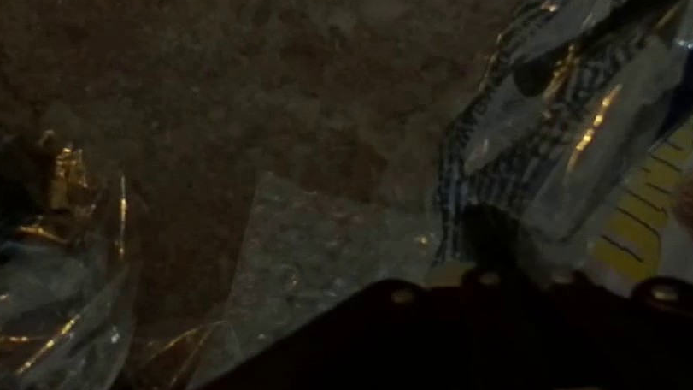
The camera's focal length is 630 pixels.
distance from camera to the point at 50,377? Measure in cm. 16.4 centimetres
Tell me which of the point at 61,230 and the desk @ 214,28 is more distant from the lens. The desk @ 214,28
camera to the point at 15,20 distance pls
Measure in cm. 21.2 centimetres
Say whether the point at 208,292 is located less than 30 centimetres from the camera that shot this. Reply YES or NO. YES
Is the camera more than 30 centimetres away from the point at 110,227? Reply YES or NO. NO
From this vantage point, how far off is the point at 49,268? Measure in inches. 6.7 inches
